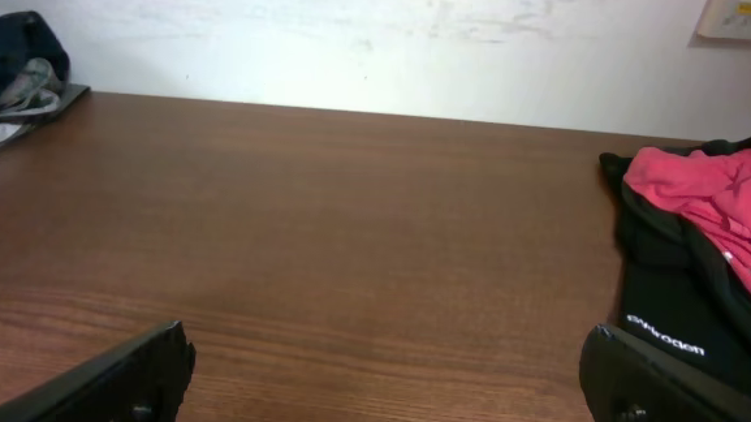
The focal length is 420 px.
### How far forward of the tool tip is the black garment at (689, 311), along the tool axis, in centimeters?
18.1

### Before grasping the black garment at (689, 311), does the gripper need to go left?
No.

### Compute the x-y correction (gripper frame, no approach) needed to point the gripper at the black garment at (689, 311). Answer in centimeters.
23.0 right, 14.6 down

